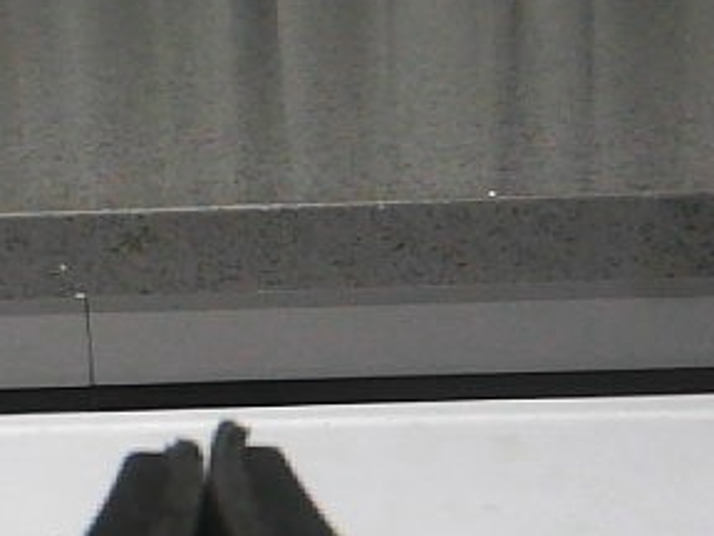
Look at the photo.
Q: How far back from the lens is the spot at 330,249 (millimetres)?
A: 514 millimetres
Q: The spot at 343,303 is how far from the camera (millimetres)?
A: 532 millimetres
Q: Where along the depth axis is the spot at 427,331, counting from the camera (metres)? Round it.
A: 0.54 metres
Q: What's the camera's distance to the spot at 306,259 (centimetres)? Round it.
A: 51 centimetres
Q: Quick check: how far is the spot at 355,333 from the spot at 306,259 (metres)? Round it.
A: 0.05 metres
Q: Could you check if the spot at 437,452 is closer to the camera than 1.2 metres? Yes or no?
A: yes
